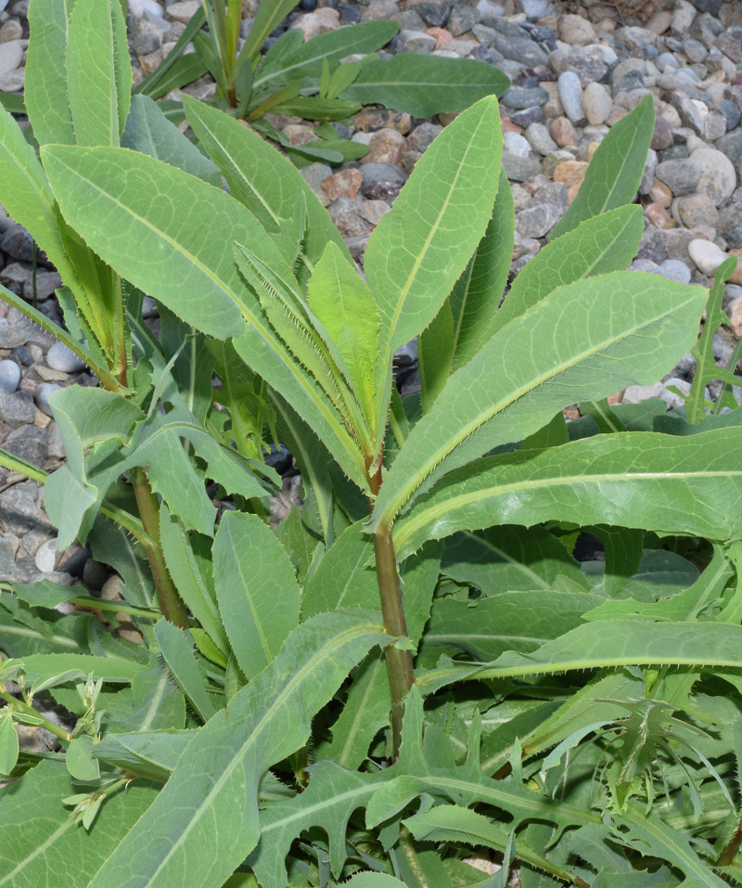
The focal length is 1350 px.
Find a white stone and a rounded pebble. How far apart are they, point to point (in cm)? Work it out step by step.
White stone: at (715, 174), depth ~ 74.8 cm
Rounded pebble: at (571, 96), depth ~ 77.6 cm
Offset in the image plane ~ 9.1 cm
Depth offset = 77.6 - 74.8 = 2.8 cm
Distance = sqrt(offset in the image plane**2 + depth offset**2) = sqrt(9.1**2 + 2.8**2) = 9.5 cm
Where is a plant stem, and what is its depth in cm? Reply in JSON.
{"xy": [393, 622], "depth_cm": 45.3}
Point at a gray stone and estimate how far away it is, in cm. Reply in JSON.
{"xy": [520, 50], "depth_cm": 80.4}
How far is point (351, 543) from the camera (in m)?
0.48
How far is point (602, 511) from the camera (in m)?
0.45
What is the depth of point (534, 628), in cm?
48.2
